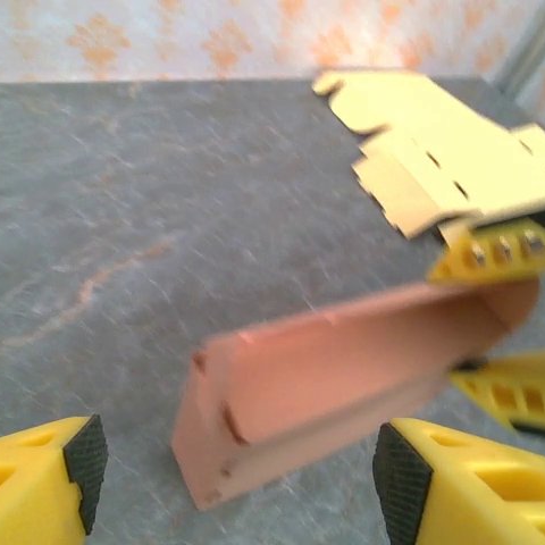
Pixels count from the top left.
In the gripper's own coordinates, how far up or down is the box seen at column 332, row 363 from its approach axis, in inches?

It's 1.3 inches down.

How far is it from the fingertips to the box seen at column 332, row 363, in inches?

3.3 inches from the fingertips.

